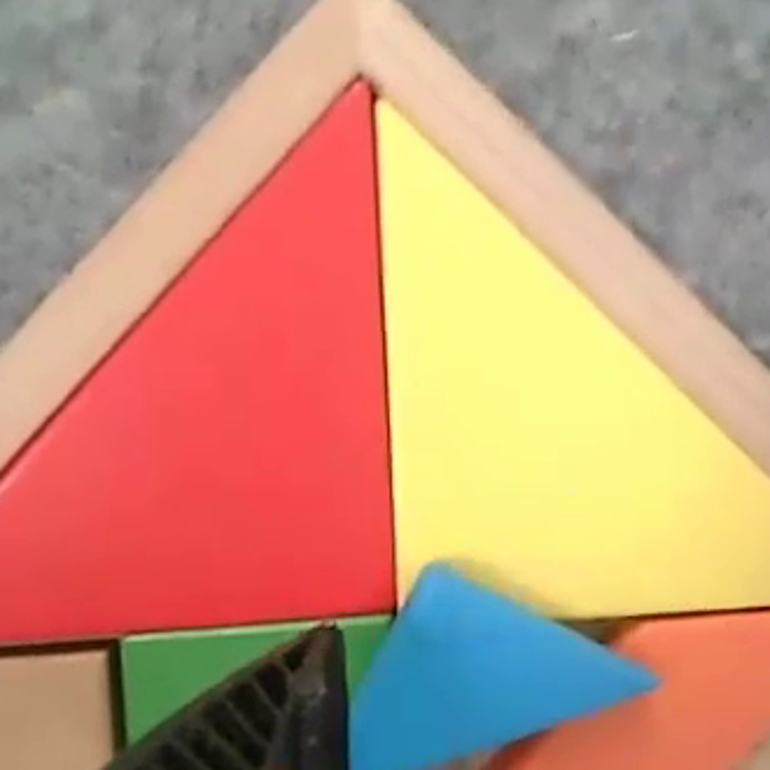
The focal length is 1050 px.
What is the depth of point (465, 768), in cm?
14.5
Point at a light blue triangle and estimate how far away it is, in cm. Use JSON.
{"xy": [467, 666], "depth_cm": 13.5}
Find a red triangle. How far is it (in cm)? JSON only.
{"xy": [201, 430], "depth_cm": 13.3}
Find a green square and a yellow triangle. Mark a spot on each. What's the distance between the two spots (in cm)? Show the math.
Green square: at (187, 666), depth ≈ 13.5 cm
Yellow triangle: at (561, 407), depth ≈ 13.9 cm
Gap in the image plane ≈ 5.9 cm
Depth gap = 13.9 - 13.5 = 0.4 cm
Distance = √(gap in the image plane² + depth gap²) = √(5.9² + 0.4²) = 5.9 cm
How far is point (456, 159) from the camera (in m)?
0.135
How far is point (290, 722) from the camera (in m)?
0.109
